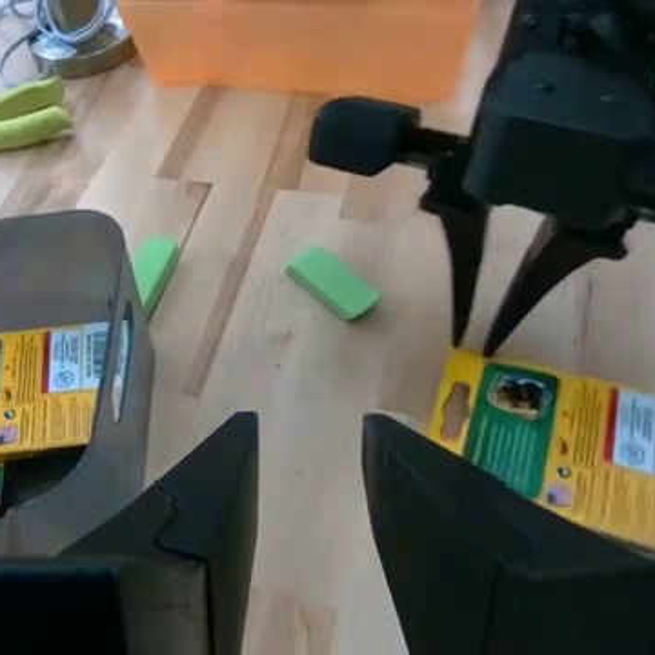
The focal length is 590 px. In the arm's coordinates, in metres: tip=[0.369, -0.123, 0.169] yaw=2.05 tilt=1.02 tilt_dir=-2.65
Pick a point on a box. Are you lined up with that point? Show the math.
Box: at (604, 448)
Going straight down, the gripper lands at: (296, 628)
Gap right in the image: about 0.134 m
Gap up in the image: about 0.062 m
Image right, in the arm's axes = (cos(yaw), sin(yaw)) = (cos(2.05), sin(2.05)) = (-0.461, 0.887)
Image up, in the arm's axes = (-sin(yaw), cos(yaw)) = (-0.887, -0.461)
Move = gap right * image right + gap up * image up = 0.134 * (-0.461, 0.887) + 0.062 * (-0.887, -0.461) = (-0.117, 0.090) m
New position = tip + move = (0.369, -0.123) + (-0.117, 0.090) = (0.252, -0.033) m
Length of the move = sqrt((-0.117)^2 + 0.090^2) = 0.148 m
Lined up (within 0.02 m)? 0.148 >= 0.02, so no
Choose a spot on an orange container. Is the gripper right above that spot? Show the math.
Orange container: at (379, 48)
Going straight down, the gripper lands at: (296, 628)
Gap right in the image: about 0.069 m
Gap up in the image: about 0.342 m
Image right, in the arm's axes = (cos(yaw), sin(yaw)) = (cos(2.05), sin(2.05)) = (-0.461, 0.887)
Image up, in the arm's axes = (-sin(yaw), cos(yaw)) = (-0.887, -0.461)
Move = gap right * image right + gap up * image up = 0.069 * (-0.461, 0.887) + 0.342 * (-0.887, -0.461) = (-0.335, -0.096) m
New position = tip + move = (0.369, -0.123) + (-0.335, -0.096) = (0.034, -0.219) m
Length of the move = sqrt((-0.335)^2 + (-0.096)^2) = 0.348 m
Lined up (within 0.02 m)? 0.348 >= 0.02, so no
